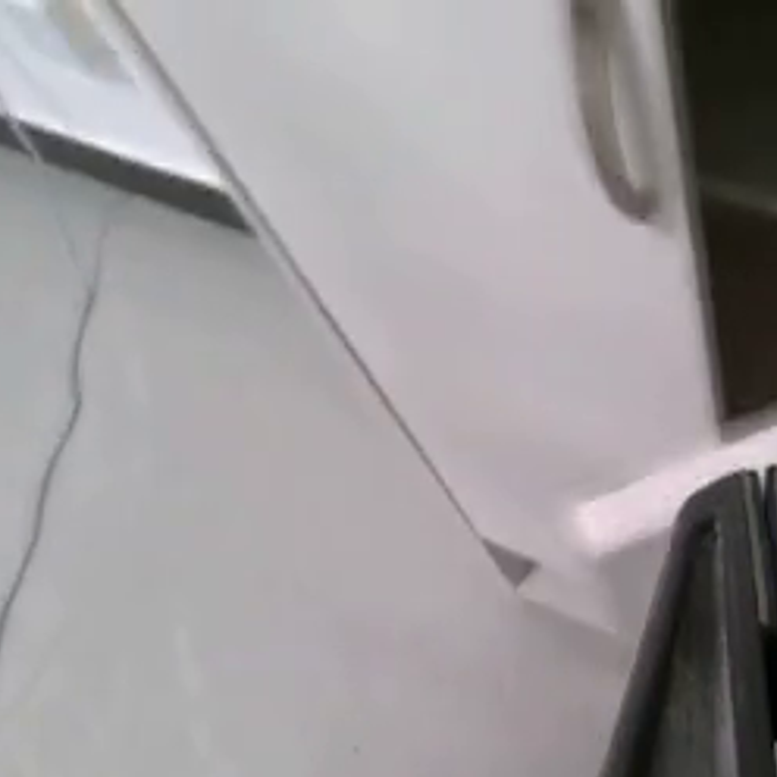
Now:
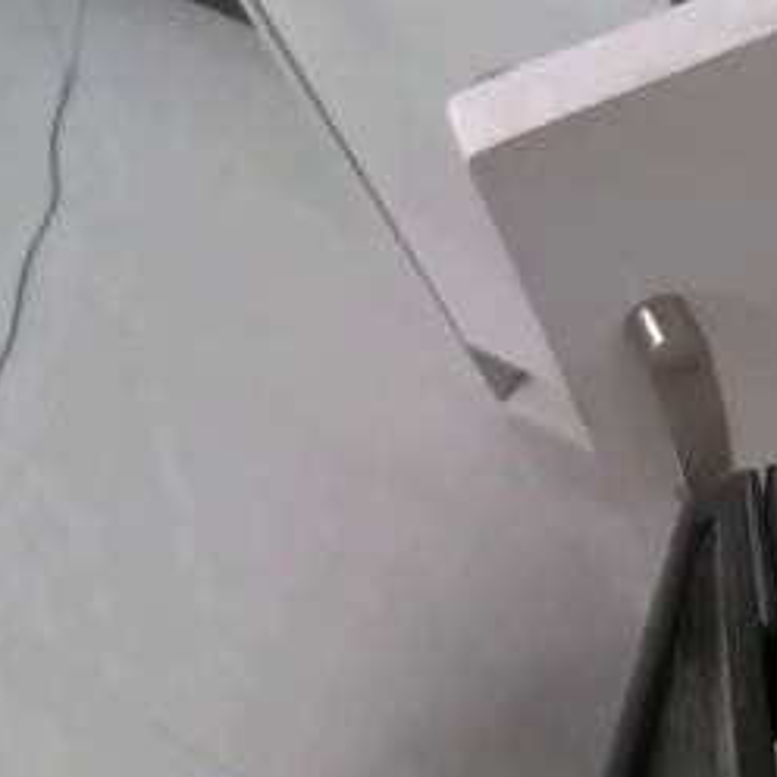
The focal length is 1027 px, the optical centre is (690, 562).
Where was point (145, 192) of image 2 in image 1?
[162, 398]
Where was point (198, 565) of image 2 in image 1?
[217, 763]
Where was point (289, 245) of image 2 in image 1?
[302, 443]
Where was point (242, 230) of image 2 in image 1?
[257, 430]
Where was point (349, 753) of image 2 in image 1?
out of view
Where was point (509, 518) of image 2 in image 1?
[525, 701]
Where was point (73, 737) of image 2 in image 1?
out of view
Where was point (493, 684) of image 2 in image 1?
out of view
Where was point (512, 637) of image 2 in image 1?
out of view
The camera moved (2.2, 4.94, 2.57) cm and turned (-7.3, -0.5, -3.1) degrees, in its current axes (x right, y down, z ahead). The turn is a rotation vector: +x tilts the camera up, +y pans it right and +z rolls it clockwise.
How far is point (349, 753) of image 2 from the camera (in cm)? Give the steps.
In image 1: out of view, so can't triangulate
Depth by eye ≈ 110.6 cm
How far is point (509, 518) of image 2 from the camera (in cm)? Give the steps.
In image 1: (525, 701)
Lens distortion: small
With the camera's turn undone = (525, 701) rotated by (7.3, 0.5, 3.1) degrees = (532, 561)
Disparity in y = 561 − 518 = 43 px
Pixels from centre = 561 − 562 = -1 px
Depth = (focal length × move down − pixels from centre × move ahead) ÷ disparity = (1027 × 4.94 − (-1) × 2.57) ÷ 43 = (5073.38 − (-2.57)) ÷ 43 = 5075.95 ÷ 43 = 118.0 cm
